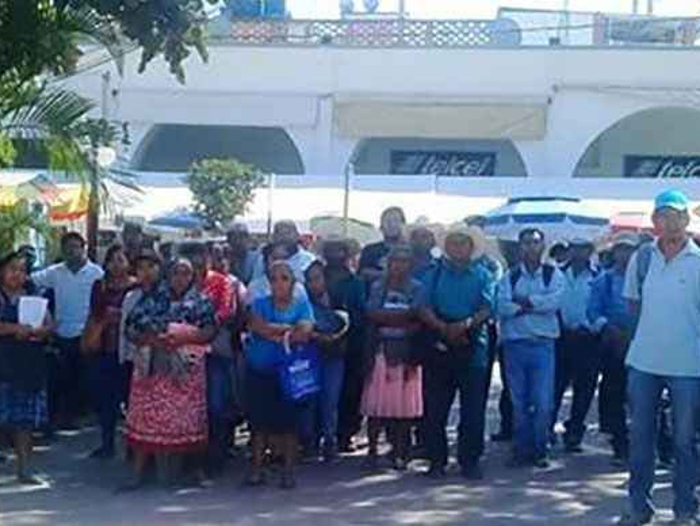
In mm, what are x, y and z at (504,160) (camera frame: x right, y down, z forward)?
(3428, -2270, 38084)

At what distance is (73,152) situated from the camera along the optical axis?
13514 mm

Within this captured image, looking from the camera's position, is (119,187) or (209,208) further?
(209,208)

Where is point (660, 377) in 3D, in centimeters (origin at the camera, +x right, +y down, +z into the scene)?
(182, 67, 1004)

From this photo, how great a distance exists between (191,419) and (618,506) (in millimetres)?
2863

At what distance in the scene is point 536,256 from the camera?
12543mm

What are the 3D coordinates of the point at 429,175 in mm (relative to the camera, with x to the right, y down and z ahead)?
(1563, -1709, 33558)

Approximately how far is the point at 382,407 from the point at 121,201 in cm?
470

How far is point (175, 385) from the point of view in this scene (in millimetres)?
11394

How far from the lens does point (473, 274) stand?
11.9 meters

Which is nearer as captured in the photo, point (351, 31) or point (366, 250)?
point (366, 250)

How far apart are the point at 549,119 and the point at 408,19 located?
4188 mm

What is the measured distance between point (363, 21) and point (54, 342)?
26.4 metres

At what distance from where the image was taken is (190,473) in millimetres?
11753

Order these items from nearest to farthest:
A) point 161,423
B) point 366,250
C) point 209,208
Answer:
point 161,423 → point 366,250 → point 209,208

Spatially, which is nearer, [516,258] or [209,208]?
[516,258]

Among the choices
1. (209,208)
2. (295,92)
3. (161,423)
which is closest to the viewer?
(161,423)

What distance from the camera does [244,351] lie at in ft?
39.0

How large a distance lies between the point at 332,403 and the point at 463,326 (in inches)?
50.6

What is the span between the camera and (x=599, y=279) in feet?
43.1

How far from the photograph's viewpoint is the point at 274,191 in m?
28.2

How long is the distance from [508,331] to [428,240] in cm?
93

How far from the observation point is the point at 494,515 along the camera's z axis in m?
10.7
